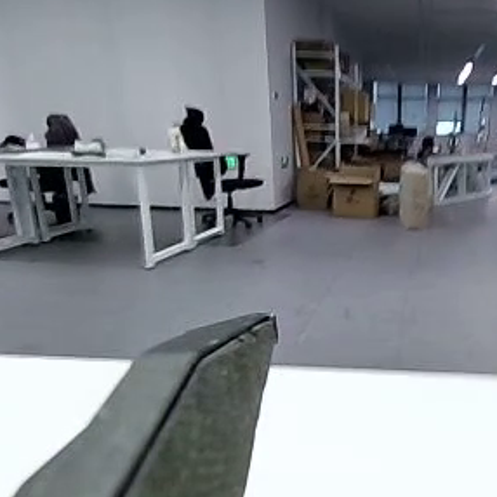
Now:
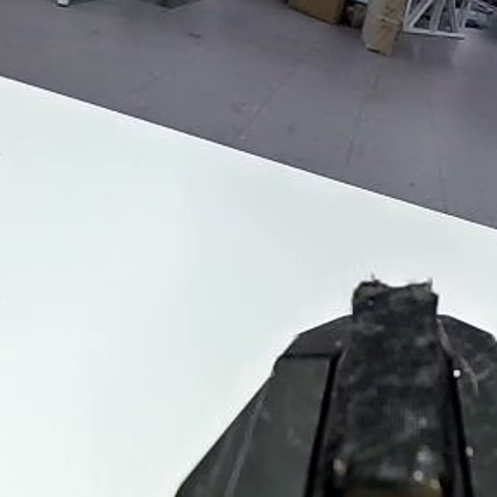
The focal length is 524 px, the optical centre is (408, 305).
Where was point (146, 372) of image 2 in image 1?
out of view
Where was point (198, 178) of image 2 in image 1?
hidden
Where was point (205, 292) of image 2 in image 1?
out of view
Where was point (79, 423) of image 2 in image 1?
out of view
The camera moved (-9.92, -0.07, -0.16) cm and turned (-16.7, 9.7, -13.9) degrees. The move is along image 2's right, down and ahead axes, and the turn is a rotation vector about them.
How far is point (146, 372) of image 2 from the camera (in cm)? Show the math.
In image 1: out of view, so can't triangulate
Depth by eye ≈ 22.5 cm
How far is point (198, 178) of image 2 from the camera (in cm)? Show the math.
In image 1: hidden, so can't triangulate
Depth by eye ≈ 36.4 cm
